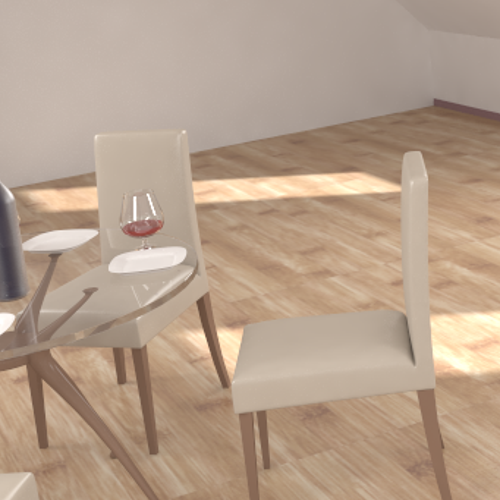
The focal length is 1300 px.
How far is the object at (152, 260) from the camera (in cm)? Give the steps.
Edges: (109, 264), (187, 255)
Actual size ~ 23.3 cm
Apparent size = sqrt((187 - 109)**2 + (264 - 255)**2) = 79 px
Distance = focal length * actual size / apparent size = 1300 * 23.3 / 79 = 383.4 cm
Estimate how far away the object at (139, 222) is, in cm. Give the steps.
Edges: (145, 189), (145, 248)
Actual size ~ 18.5 cm
Apparent size = 248 - 189 = 59 px
Distance = focal length * actual size / apparent size = 1300 * 18.5 / 59 = 407.6 cm
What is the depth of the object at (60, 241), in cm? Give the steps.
Edges: (23, 243), (94, 237)
Actual size ~ 23.2 cm
Apparent size = sqrt((94 - 23)**2 + (243 - 237)**2) = 71 px
Distance = focal length * actual size / apparent size = 1300 * 23.2 / 71 = 424.8 cm
